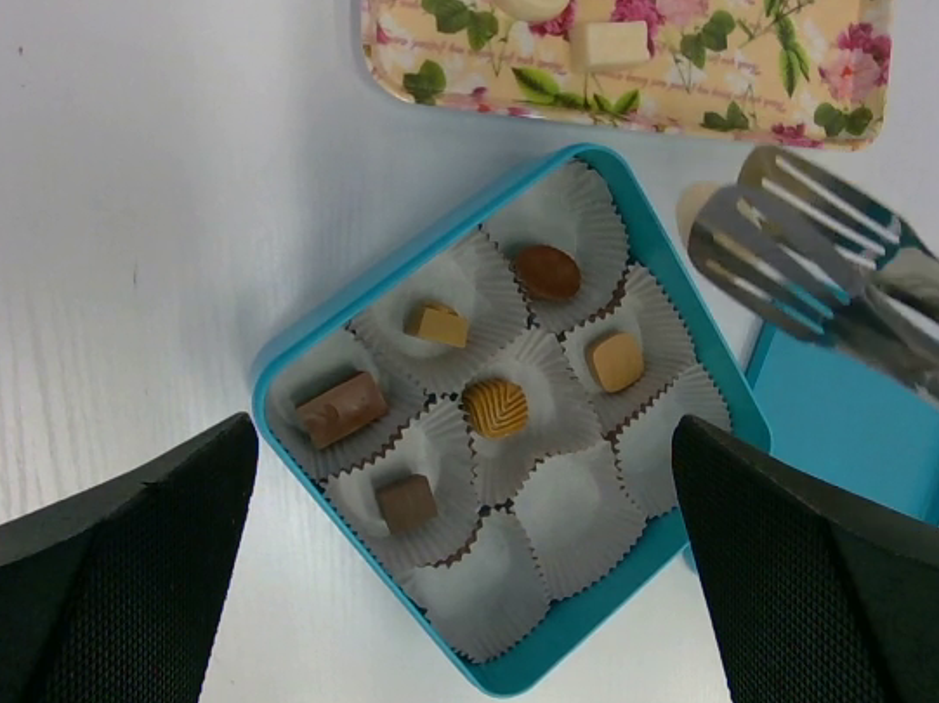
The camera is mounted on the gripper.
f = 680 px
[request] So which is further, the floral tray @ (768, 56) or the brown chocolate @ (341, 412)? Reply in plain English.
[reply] Between the floral tray @ (768, 56) and the brown chocolate @ (341, 412), the object deeper in the scene is the floral tray.
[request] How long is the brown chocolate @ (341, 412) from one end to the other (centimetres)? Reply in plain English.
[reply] End to end, the brown chocolate @ (341, 412) spans about 3.5 centimetres.
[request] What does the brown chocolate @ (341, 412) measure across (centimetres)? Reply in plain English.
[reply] For the brown chocolate @ (341, 412), the width is 2.0 centimetres.
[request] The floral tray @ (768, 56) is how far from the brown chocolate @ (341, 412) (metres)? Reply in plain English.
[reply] The distance of the brown chocolate @ (341, 412) from the floral tray @ (768, 56) is about 0.292 metres.
